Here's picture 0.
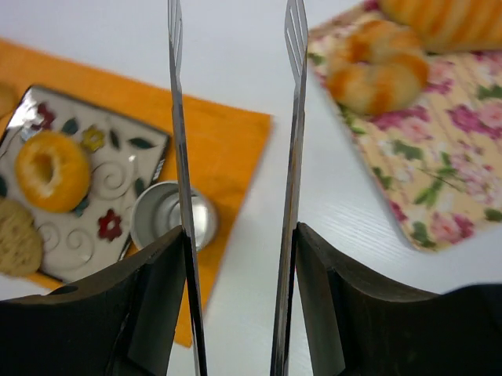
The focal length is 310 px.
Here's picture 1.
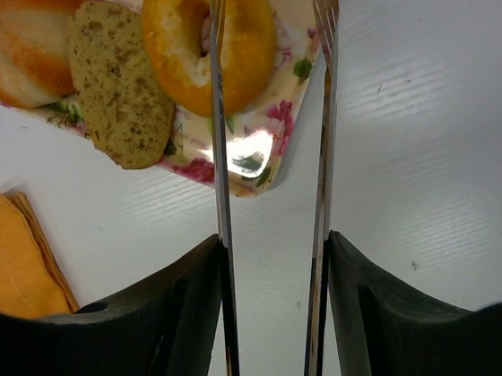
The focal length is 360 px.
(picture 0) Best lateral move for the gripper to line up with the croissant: right.
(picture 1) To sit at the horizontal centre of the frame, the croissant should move right.
